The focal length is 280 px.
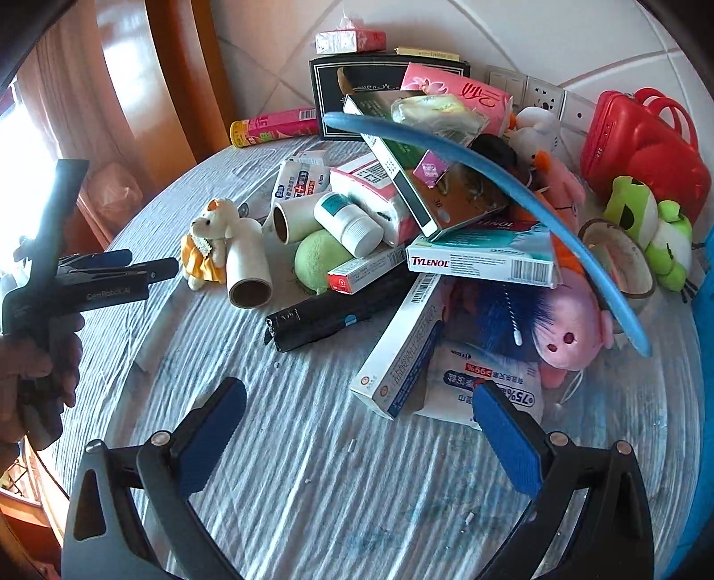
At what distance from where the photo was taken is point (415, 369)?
0.205 meters

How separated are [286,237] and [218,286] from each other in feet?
0.334

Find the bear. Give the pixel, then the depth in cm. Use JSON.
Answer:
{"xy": [210, 241], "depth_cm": 26.3}

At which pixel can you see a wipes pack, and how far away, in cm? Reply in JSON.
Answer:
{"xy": [454, 385], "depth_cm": 19.2}

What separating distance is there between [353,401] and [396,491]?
0.270ft

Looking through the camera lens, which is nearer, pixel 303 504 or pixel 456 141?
pixel 456 141

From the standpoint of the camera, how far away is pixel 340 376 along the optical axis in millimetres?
227

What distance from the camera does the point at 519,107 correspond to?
377 millimetres

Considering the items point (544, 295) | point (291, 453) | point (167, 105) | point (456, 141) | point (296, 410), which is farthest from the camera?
point (167, 105)

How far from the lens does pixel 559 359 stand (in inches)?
5.80

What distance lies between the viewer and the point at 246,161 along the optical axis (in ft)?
1.572

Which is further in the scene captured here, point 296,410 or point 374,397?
point 296,410

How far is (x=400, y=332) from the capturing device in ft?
0.656

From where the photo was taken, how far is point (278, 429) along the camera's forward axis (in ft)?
0.668

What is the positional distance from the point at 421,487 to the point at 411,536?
0.139 feet

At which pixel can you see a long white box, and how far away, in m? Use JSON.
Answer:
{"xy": [397, 353], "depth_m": 0.189}

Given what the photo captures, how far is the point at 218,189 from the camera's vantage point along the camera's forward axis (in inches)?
16.84

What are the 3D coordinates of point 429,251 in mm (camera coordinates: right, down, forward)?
(52, -36, 189)

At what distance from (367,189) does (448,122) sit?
94 millimetres

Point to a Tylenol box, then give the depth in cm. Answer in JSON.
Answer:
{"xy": [482, 261], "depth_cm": 16.9}

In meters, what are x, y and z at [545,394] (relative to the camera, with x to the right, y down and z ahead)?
(0.169, 0.082, 0.193)
